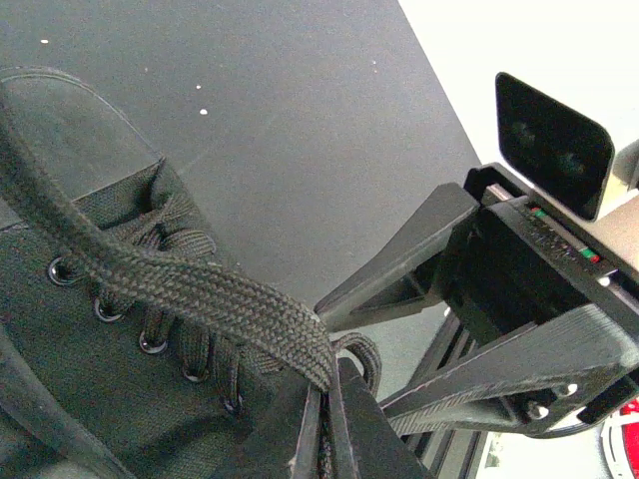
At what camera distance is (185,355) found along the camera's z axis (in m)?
0.121

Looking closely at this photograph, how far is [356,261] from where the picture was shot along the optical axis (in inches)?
11.49

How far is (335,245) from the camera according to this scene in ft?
0.919

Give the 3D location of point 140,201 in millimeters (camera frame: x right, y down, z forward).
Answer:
(-62, -14, 134)

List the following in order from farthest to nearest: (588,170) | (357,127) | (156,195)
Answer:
(357,127) > (156,195) > (588,170)

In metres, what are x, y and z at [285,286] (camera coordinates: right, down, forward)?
(-0.021, 0.026, 0.231)

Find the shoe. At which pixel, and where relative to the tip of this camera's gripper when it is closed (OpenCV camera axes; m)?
(90, 379), offset (-0.069, 0.008, 0.019)

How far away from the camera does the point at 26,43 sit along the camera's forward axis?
0.169 meters

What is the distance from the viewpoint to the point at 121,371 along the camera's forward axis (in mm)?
118

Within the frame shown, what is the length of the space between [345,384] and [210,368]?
0.206 feet

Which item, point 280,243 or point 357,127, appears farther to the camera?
point 357,127

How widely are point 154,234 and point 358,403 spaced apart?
0.301ft

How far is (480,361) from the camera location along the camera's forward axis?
0.120m

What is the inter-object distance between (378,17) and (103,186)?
0.506m

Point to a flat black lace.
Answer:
(200, 289)

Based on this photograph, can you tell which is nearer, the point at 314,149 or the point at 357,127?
the point at 314,149

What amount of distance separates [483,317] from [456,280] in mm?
20

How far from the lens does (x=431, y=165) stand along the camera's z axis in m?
0.471

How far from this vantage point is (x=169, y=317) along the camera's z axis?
121 mm
